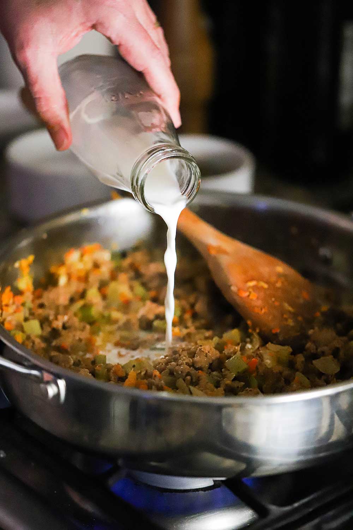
breadth of the glass milk bottle (millimetres) = 61
dist the glass milk bottle near (124, 129) to the wooden spoon near (255, 283) (millimetres) = 137
